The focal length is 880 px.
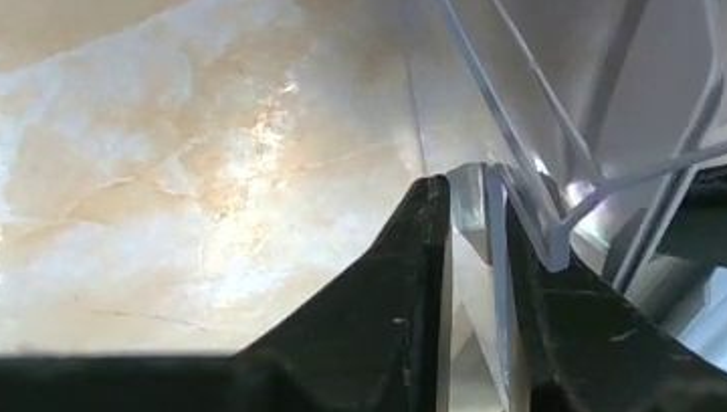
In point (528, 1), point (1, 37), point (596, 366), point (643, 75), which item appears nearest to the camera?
point (596, 366)

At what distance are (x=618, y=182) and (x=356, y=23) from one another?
5.2cm

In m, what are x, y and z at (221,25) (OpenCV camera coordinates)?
(-0.021, -0.027, 0.133)

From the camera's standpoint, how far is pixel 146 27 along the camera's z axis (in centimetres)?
13.0

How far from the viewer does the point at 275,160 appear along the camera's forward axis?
15.9 cm

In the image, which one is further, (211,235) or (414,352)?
(211,235)

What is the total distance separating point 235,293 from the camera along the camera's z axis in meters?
0.187

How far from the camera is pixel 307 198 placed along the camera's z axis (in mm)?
171

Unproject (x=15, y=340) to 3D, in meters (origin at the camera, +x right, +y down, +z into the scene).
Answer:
(-0.065, 0.024, 0.178)

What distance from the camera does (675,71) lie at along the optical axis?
6.68 inches

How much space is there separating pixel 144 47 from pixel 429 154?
0.198ft

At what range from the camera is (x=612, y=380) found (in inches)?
2.77

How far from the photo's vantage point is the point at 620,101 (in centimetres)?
17.1

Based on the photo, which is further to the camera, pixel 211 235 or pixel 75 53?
pixel 211 235

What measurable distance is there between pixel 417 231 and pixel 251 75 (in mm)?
43

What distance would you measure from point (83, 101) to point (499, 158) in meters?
0.075

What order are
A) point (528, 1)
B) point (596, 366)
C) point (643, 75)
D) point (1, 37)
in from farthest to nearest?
point (643, 75) → point (528, 1) → point (1, 37) → point (596, 366)

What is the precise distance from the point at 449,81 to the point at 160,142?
0.050 metres

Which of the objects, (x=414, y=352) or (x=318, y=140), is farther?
(x=318, y=140)

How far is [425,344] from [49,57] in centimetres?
7.2

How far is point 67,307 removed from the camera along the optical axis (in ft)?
0.575

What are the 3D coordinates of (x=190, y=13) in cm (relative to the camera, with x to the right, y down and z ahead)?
(-2.5, -2.8, 13.0)

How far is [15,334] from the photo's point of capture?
0.177 metres
